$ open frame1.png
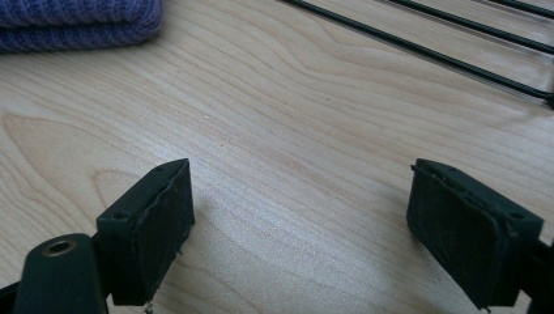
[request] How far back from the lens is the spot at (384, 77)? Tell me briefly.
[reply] Maybe 13.5cm.
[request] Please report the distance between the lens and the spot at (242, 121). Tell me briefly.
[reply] 12.3cm from the camera.
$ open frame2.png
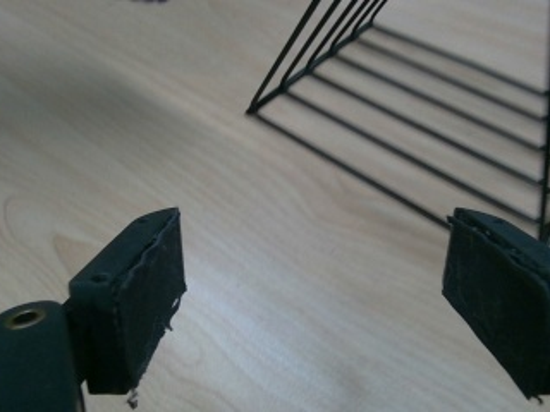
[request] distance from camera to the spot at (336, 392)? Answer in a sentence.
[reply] Its depth is about 15.3cm.
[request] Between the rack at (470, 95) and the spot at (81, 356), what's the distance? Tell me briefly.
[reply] ~28.8cm
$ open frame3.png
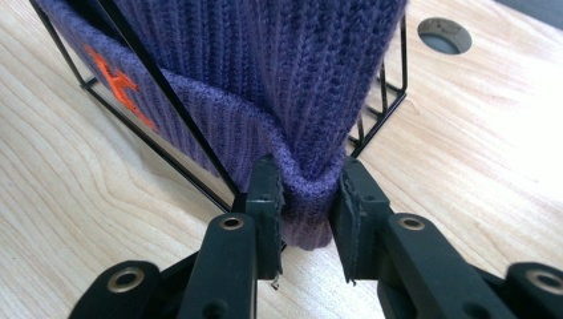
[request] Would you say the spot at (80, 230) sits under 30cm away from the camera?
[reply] Yes.
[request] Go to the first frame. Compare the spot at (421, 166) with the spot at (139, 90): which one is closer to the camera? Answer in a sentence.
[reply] The spot at (421, 166) is the nearer one.
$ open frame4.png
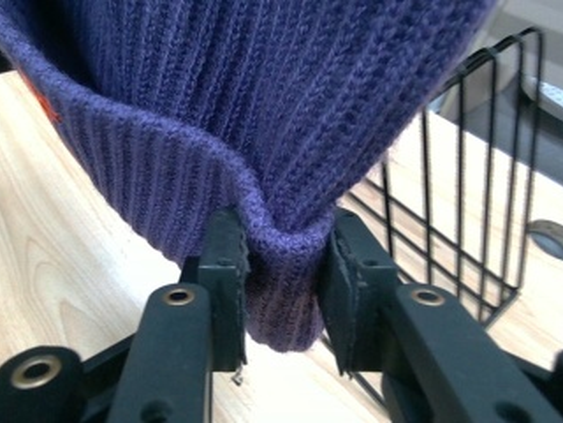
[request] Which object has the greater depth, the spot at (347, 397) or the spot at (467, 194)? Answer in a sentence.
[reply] The spot at (467, 194) lies farther out.
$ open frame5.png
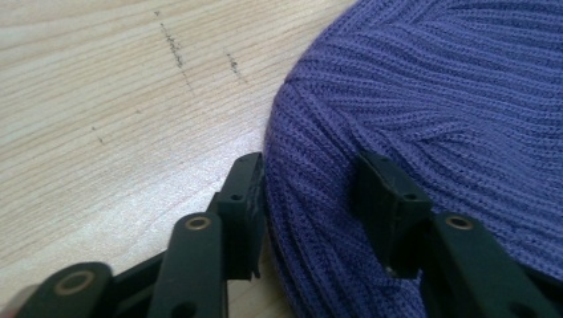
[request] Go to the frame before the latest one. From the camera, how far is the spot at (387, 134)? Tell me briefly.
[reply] Around 7.4cm.
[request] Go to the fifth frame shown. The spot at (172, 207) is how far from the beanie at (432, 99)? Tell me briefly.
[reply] Straight line: 11.1cm.
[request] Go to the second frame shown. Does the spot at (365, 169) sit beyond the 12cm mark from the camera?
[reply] Yes.
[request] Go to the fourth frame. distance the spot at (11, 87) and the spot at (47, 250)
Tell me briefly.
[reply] ~26.8cm
